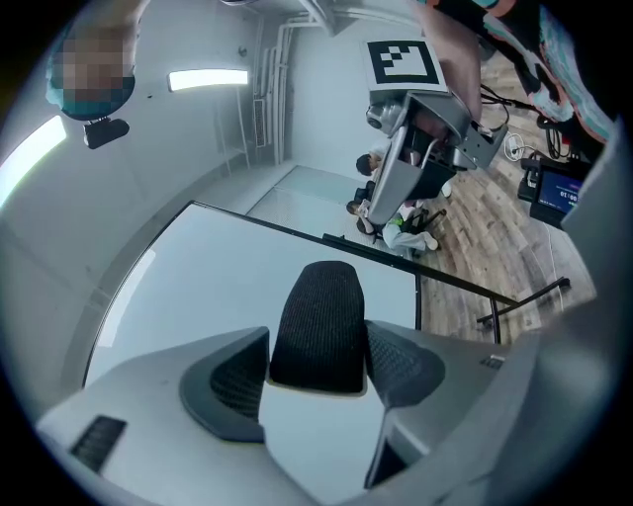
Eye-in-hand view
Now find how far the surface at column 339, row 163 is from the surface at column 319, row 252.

roughly 329.5cm

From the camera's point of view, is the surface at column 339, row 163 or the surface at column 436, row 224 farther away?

the surface at column 339, row 163

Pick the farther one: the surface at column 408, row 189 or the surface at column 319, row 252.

the surface at column 319, row 252

